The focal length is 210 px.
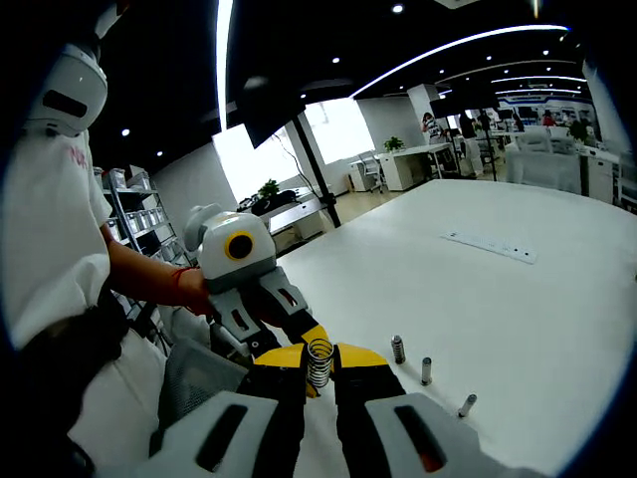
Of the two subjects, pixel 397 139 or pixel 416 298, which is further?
pixel 397 139

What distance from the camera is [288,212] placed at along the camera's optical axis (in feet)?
3.807

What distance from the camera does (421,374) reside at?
23.2 centimetres

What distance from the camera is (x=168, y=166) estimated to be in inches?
137.37

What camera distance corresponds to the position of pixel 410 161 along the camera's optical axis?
3574mm

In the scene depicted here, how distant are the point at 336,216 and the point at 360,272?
0.611 metres

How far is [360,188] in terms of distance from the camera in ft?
15.692

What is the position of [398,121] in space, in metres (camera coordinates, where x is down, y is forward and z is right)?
(-3.690, 5.104, 2.257)

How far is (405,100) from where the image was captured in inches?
196.64

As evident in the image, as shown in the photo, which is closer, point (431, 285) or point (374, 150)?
point (431, 285)

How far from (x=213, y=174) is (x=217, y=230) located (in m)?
4.600

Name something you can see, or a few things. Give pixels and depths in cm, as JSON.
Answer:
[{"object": "pins", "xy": [426, 370], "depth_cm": 20.1}]

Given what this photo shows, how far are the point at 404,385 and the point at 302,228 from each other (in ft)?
9.803

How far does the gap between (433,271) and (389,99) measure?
6.498m

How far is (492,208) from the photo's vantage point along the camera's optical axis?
542 millimetres

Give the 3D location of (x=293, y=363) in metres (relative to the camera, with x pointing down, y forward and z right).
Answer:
(0.051, 0.082, -0.013)

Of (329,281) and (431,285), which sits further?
(329,281)

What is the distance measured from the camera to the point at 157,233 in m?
2.556
